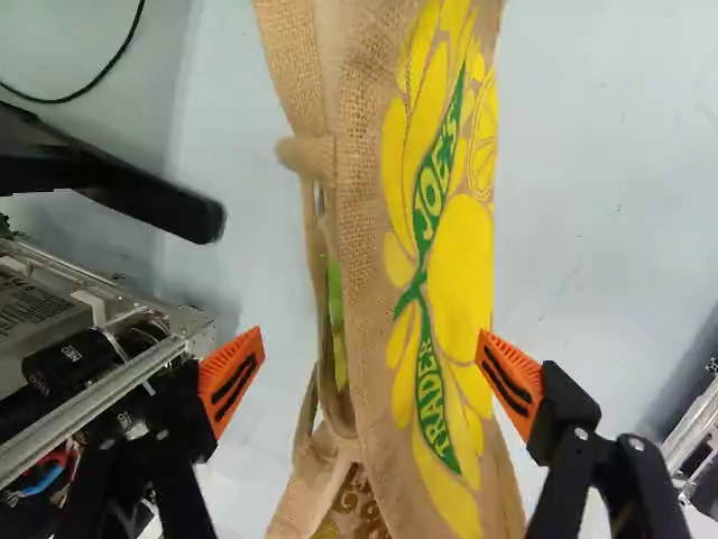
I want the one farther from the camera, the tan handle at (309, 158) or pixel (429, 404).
pixel (429, 404)
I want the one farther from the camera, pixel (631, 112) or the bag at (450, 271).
pixel (631, 112)
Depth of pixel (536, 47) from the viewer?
approximately 30.1 cm
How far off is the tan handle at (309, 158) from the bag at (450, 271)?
approximately 17.2 cm
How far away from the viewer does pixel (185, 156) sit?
approximately 39.9 cm
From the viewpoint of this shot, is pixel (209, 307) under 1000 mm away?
yes
